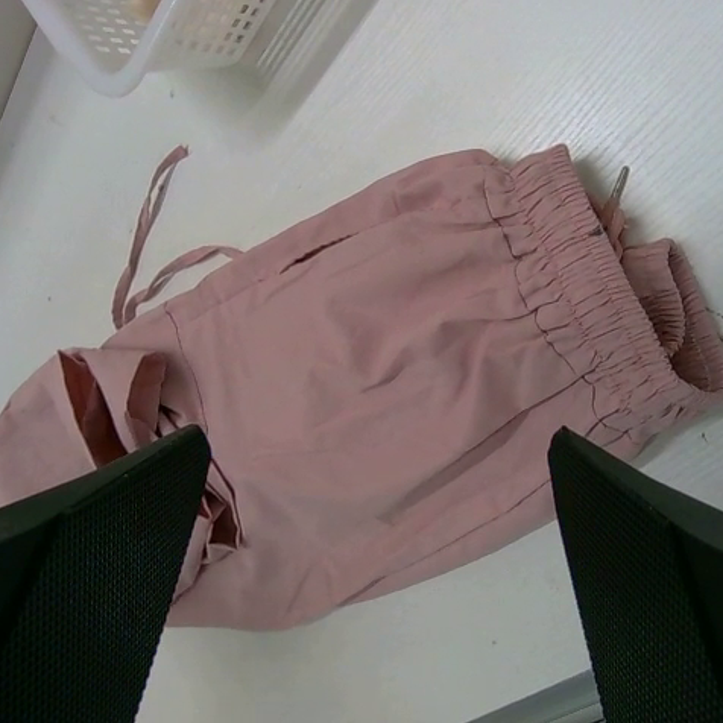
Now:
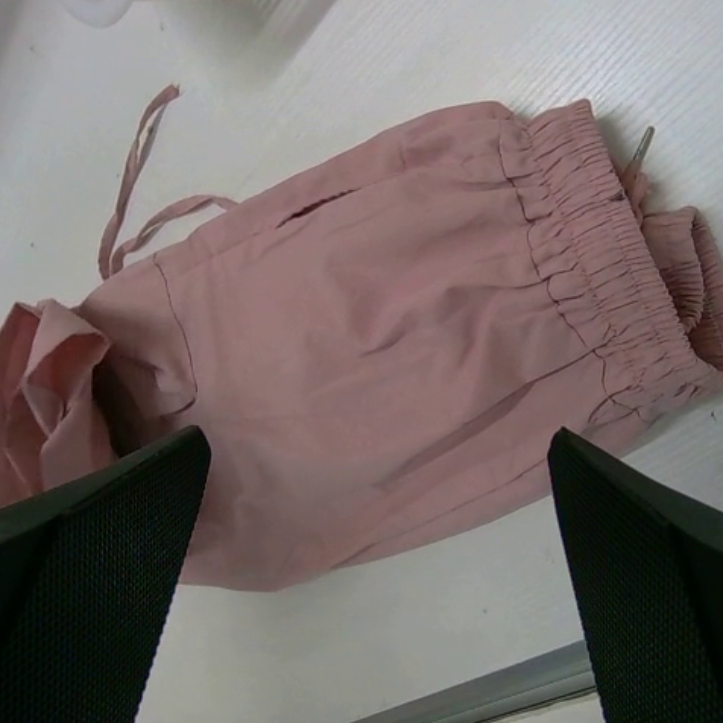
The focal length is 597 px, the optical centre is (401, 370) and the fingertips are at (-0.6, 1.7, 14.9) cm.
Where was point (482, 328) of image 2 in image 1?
[476, 360]
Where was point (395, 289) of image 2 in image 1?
[393, 326]
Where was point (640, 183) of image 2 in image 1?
[617, 218]
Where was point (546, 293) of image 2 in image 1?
[534, 324]
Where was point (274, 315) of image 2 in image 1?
[279, 355]
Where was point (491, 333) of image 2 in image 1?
[485, 364]
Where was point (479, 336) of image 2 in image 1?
[474, 367]
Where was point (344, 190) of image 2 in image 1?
[342, 236]
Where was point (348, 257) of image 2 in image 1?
[348, 298]
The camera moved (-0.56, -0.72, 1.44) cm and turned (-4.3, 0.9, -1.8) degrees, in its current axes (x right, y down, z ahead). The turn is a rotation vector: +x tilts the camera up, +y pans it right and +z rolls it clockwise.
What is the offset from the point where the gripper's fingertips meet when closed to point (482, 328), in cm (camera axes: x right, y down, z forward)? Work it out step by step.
In image 1: (476, 360)
Lens distortion: small
Corrected for the turn = (476, 360) rotated by (4.3, -0.9, 1.8) degrees = (468, 317)
Disparity in x = 468 - 482 = -14 px
Pixels from centre = 468 - 401 = 67 px
Depth = (focal length · move right - pixels from centre · move ahead) / disparity = (597 · (-0.56) - 67 · 1.44) / (-14) = (-334.32 - 96.48) / (-14) = -430.8 / (-14) = 30.8 cm
Right of the camera = (x - centre x) · depth / focal length = (482 - 401) · 30.8 / 597 = 4.2 cm
Down from the camera = (y - centre y) · depth / focal length = (328 - 370) · 30.8 / 597 = -2.2 cm
From the fingertips = (right, down, depth) - fingertips = (4.2, -2.2, 30.8) - (-0.6, 1.7, 14.9) = (4.8, -3.9, 15.9) cm
Is that point where the fingertips would close? no
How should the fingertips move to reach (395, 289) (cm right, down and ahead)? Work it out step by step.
In image 1: (393, 326)
Lens distortion: small
Corrected for the turn = (393, 326) rotated by (4.3, -0.9, 1.8) degrees = (386, 280)
Disparity in x = 386 - 395 = -9 px, too small to triangulate
Depth ≈ 33.4 cm
Right of the camera = (x - centre x) · depth / focal length = (395 - 401) · 33.4 / 597 = -0.3 cm
Down from the camera = (y - centre y) · depth / focal length = (289 - 370) · 33.4 / 597 = -4.5 cm
From the fingertips = (right, down, depth) - fingertips = (-0.3, -4.5, 33.4) - (-0.6, 1.7, 14.9) = (0.3, -6.2, 18.5) cm
Is that point where the fingertips would close? no
